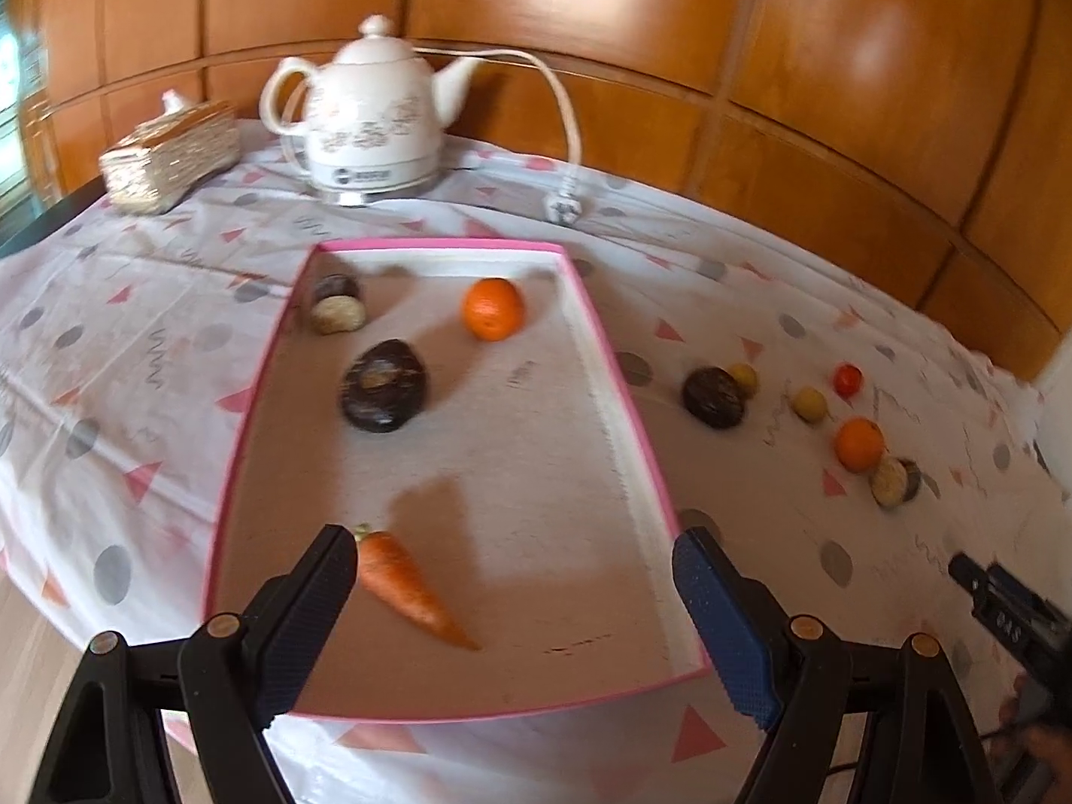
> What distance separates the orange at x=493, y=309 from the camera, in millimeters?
265
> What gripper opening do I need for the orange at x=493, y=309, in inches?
1.5
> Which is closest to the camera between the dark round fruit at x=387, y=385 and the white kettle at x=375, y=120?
dark round fruit
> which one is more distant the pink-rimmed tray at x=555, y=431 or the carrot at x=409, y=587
pink-rimmed tray
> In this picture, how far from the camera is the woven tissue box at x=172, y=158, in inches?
14.9
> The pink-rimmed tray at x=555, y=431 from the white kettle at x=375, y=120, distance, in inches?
13.3
